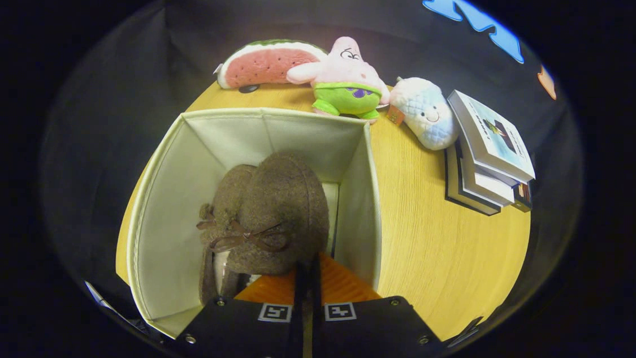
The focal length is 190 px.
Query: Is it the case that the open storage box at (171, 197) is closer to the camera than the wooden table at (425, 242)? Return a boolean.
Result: true
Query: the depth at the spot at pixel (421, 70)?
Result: 15.2 inches or so.
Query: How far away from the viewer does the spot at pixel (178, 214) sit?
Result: Close to 6.2 inches.
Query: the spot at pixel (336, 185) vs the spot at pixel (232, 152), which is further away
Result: The spot at pixel (336, 185).
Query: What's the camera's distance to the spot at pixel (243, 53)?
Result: It's roughly 12.3 inches from the lens.
